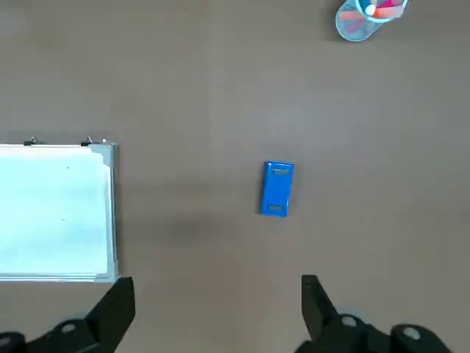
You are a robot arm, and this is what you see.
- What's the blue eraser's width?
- Roughly 0.053 m
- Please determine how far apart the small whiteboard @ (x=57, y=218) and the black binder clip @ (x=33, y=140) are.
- Roughly 0.171 m
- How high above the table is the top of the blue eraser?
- Roughly 0.036 m
